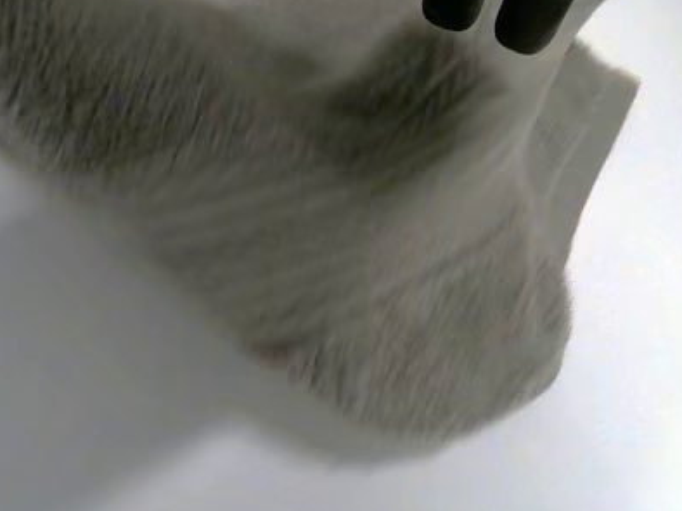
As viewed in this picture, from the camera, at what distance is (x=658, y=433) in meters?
0.25

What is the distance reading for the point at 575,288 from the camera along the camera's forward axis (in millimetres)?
257

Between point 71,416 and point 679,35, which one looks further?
point 679,35

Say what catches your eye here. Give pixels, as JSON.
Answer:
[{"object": "towel", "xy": [362, 252]}]

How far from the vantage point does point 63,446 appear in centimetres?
14.5

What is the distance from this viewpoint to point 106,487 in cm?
14.5

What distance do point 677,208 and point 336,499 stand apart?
0.784ft

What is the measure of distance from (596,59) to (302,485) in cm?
28.6

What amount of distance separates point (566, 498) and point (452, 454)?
0.138 feet

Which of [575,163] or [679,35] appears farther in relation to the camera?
[679,35]

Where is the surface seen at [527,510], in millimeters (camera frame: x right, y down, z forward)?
(50, 69, 201)

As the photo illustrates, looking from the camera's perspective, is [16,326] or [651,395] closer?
[16,326]

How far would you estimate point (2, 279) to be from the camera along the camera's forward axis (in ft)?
0.49

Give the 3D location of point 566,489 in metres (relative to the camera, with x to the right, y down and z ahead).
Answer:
(0.064, 0.067, 0.213)

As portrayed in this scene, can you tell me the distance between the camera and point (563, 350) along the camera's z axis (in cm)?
23.8

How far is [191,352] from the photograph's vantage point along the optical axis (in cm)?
16.8

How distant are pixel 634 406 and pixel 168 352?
165 millimetres

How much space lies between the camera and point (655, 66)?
0.40 metres
